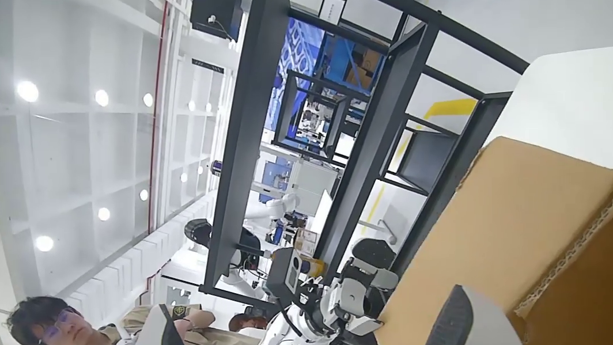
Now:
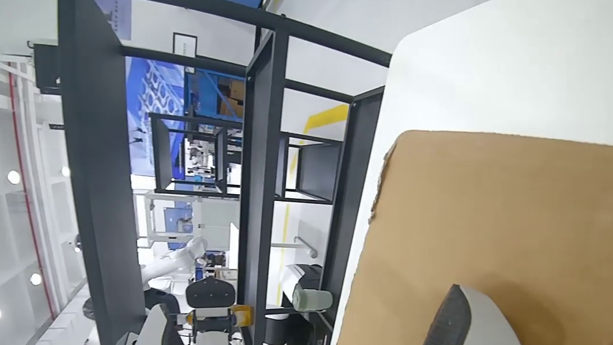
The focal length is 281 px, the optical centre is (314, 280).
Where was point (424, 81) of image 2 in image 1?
[539, 99]
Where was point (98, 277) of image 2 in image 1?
[225, 194]
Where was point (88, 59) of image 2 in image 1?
[266, 21]
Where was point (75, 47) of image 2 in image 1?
[263, 8]
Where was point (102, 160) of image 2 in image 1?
[252, 105]
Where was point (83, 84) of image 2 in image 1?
[258, 41]
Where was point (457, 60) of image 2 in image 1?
[572, 88]
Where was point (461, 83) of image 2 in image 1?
[569, 108]
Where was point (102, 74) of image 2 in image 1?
[270, 34]
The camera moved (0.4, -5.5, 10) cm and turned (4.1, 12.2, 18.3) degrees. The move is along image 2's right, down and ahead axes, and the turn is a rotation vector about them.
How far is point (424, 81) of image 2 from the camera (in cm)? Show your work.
Same point in image 1: (539, 99)
Lens distortion: too large to triangulate
Depth ≈ 35.0 cm
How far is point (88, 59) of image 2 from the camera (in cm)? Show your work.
Same point in image 1: (266, 21)
Lens distortion: too large to triangulate
Depth ≈ 41.8 cm
